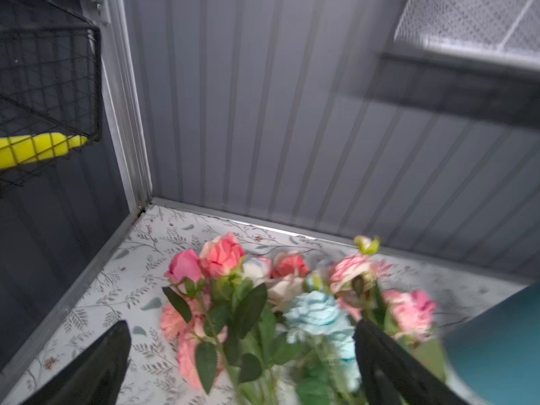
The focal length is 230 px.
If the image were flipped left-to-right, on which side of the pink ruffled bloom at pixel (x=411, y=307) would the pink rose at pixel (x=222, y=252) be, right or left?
Right.
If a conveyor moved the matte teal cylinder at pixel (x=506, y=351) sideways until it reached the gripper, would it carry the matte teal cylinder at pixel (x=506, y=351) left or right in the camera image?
Left.
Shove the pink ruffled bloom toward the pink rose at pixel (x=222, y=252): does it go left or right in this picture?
Left.
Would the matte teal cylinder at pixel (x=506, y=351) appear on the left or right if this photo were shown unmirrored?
Right.
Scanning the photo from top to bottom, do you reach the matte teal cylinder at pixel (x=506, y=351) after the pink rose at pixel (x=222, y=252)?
Yes.
